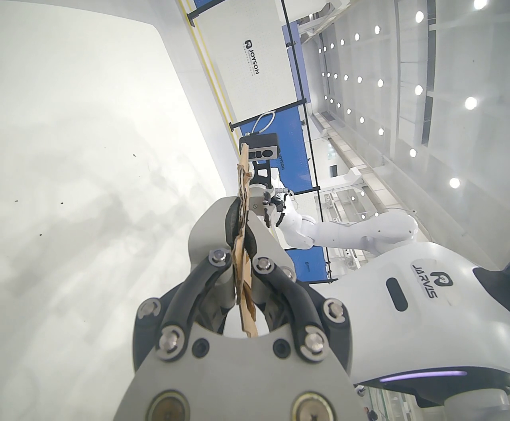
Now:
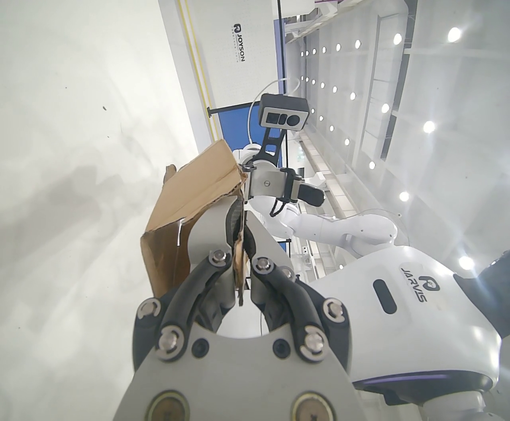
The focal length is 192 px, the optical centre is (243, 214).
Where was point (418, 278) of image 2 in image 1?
[430, 274]
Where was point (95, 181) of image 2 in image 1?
[131, 211]
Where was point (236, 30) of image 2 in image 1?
[247, 46]
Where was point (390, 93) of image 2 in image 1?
[422, 74]
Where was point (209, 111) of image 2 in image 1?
[231, 126]
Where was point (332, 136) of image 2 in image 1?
[363, 127]
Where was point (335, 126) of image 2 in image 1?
[365, 117]
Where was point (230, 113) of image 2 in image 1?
[251, 124]
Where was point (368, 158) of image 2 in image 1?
[408, 145]
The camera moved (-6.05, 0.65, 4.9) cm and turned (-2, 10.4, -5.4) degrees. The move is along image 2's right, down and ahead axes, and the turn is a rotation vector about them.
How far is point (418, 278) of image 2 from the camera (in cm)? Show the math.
Same point in image 1: (430, 274)
Lens distortion: too large to triangulate
Depth ≈ 33.2 cm
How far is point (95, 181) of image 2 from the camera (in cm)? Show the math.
Same point in image 1: (131, 211)
Lens distortion: too large to triangulate
Depth ≈ 25.6 cm
